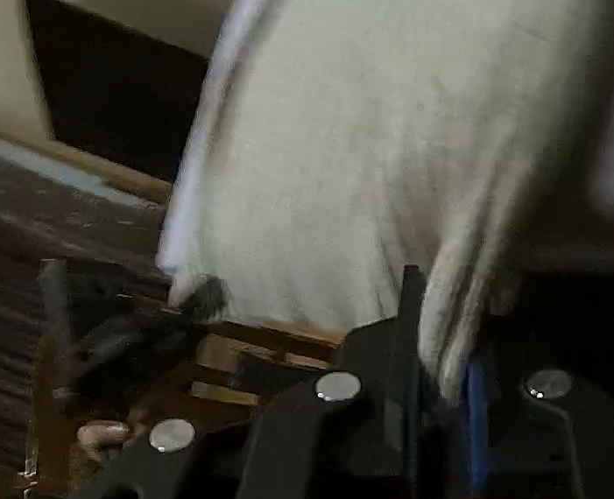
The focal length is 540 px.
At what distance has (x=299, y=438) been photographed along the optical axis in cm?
7.8

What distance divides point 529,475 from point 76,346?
349 millimetres

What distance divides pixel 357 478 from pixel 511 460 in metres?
0.023

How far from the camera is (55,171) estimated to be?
3.404 meters

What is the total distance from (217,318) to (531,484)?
1.076 ft

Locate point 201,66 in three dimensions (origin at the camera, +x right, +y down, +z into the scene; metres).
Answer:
(-0.251, -0.399, 1.150)

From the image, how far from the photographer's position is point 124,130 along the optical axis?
5.581 feet

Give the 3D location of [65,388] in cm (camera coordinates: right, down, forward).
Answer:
(-18.4, 10.7, 36.4)

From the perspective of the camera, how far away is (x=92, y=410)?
1.254 ft

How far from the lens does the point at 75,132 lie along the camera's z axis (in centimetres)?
184.7

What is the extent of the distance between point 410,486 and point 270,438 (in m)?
0.022

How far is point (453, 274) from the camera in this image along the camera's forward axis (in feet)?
0.327

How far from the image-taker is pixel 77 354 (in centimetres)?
35.3

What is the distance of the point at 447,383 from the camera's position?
0.099 m

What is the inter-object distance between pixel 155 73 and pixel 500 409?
1301 millimetres

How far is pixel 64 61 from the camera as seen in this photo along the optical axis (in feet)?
4.180

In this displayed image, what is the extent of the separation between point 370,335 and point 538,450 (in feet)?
0.147

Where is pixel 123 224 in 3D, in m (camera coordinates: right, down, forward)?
(-1.273, -0.129, 3.541)
